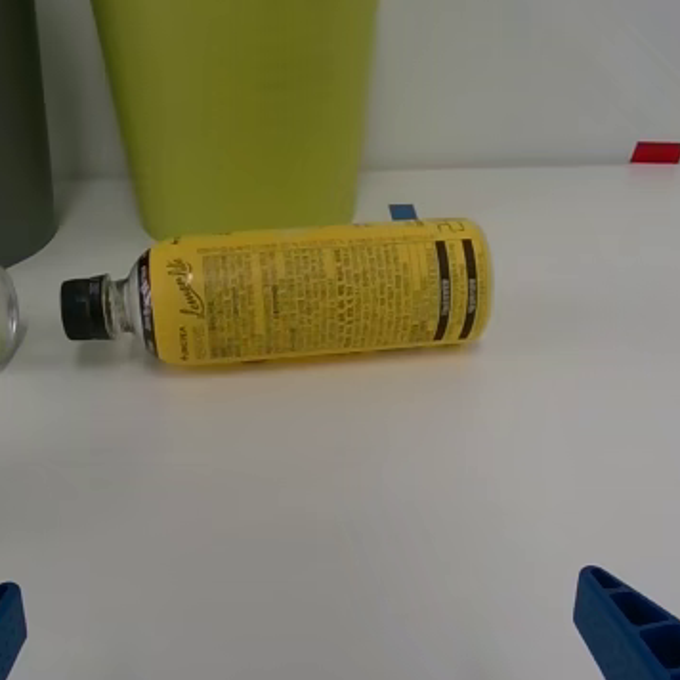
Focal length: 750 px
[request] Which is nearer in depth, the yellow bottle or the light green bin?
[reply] yellow bottle
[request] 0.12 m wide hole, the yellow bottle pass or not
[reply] Yep
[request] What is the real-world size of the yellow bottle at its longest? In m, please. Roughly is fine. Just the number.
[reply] 0.20
